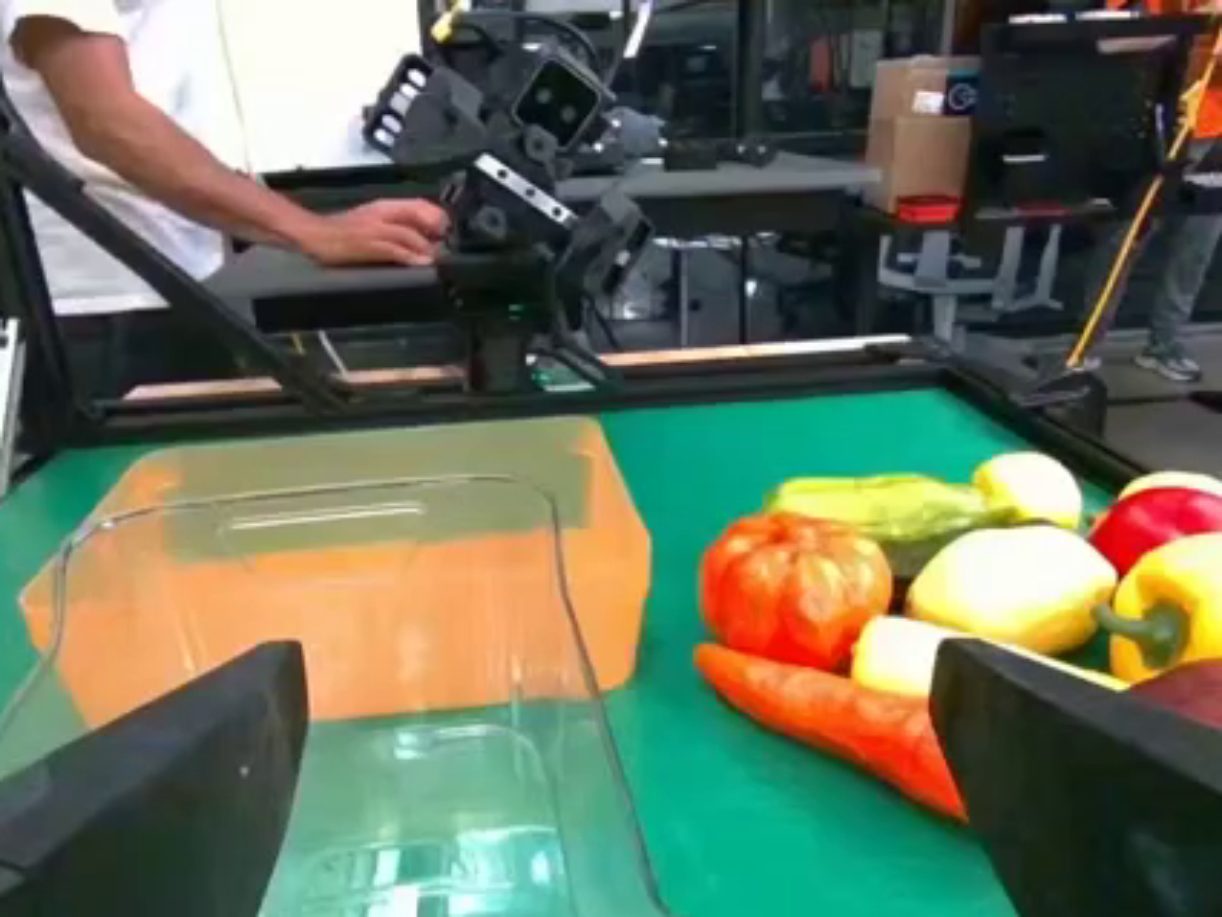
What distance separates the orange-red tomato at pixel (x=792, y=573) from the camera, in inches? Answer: ~15.0 in
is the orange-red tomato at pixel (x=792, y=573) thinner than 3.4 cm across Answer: no
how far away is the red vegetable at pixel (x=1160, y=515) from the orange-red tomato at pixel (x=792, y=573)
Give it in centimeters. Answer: ~17.3 cm
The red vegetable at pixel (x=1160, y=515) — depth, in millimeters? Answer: ~408 mm
